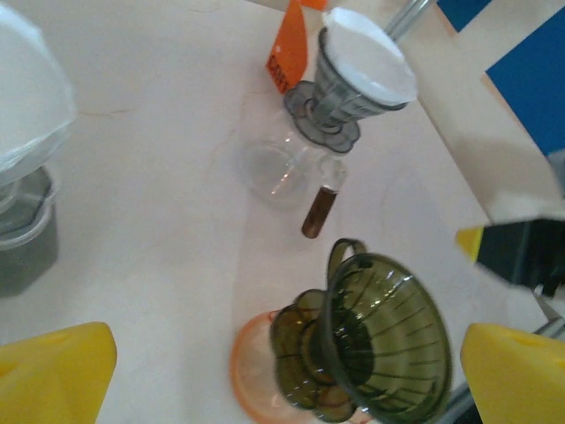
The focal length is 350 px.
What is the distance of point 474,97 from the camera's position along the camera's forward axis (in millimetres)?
742

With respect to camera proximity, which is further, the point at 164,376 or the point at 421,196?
the point at 421,196

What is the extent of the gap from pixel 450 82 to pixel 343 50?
0.61 metres

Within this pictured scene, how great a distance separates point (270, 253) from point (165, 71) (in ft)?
0.90

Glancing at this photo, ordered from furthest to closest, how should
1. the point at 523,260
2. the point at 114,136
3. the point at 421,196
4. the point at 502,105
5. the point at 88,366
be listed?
1. the point at 502,105
2. the point at 421,196
3. the point at 114,136
4. the point at 523,260
5. the point at 88,366

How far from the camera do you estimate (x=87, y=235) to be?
0.31 m

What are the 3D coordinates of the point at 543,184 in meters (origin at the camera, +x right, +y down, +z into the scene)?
(0.499, -0.053, 0.658)

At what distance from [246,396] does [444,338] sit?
177 mm

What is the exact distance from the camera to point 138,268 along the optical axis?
319 mm

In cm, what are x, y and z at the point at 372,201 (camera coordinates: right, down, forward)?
(13.7, -1.5, 53.2)

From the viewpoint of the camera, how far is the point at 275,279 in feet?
1.26

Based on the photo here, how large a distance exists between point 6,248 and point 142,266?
0.13 metres

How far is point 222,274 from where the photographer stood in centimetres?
35.8

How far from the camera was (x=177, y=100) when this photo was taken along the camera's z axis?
43.7cm

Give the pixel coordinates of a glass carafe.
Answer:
[278,169]

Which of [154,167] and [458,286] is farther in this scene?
[458,286]

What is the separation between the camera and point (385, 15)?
82.5cm

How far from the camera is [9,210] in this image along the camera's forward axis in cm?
20.3
